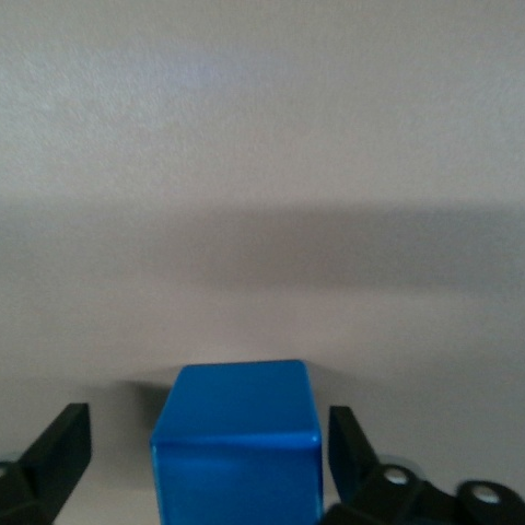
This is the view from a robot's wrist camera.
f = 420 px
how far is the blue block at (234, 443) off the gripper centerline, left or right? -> Maybe 0.8 cm right.
